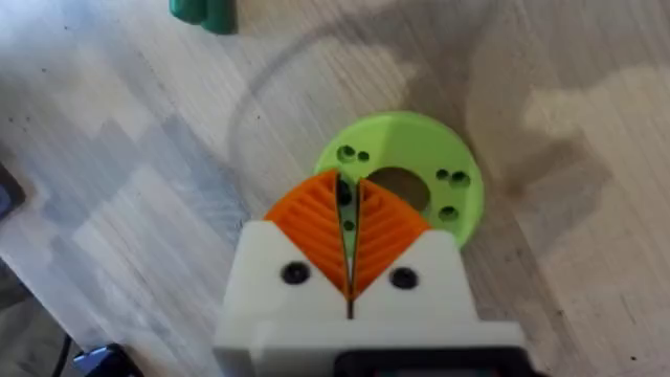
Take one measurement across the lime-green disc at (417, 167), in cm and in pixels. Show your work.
Actual span: about 7.7 cm
Endpoints: (344, 130), (483, 201)
Span in pixels = sqrt((483 - 344)^2 + (201 - 130)^2) = 156 px
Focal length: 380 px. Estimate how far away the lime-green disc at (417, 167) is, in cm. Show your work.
Distance from the camera = focal length * actual span / span in pixels = 380 * 7.7 / 156 = 18.8 cm
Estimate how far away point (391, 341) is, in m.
0.11
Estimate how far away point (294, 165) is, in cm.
22.3
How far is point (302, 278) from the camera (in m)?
0.14
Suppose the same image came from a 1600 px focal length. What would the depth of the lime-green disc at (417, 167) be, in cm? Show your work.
Distance from the camera = focal length * actual span / span in pixels = 1600 * 7.7 / 156 = 79.0 cm
